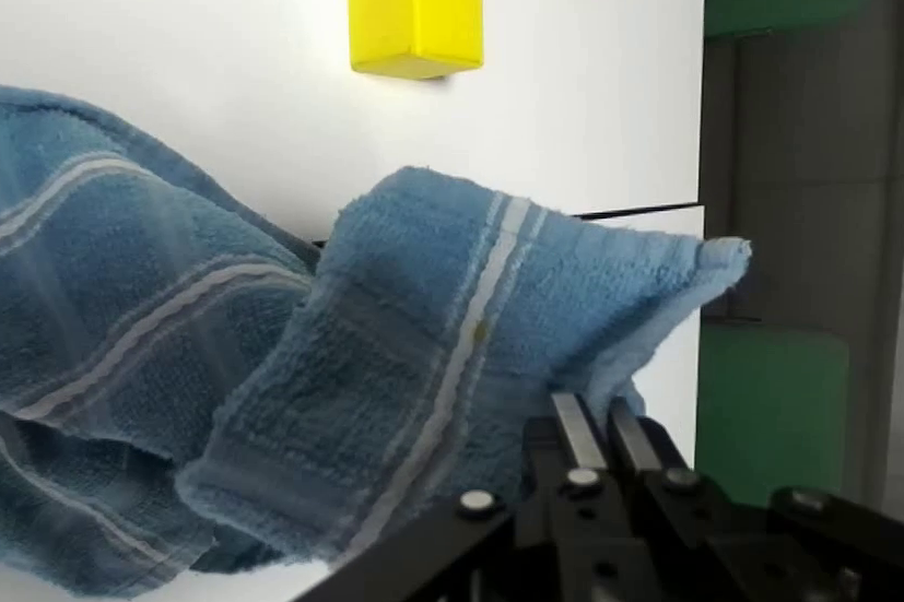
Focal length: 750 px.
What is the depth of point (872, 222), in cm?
146.1
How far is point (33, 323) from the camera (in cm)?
19.6
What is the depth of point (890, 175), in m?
1.43
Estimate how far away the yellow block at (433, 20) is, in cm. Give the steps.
Actual size: about 6.6 cm
Edge pixels: (348, 20), (482, 20)
Size in pixels = 482 - 348 = 134 px
Distance = focal length * actual size / size in pixels = 750 * 6.6 / 134 = 36.9 cm
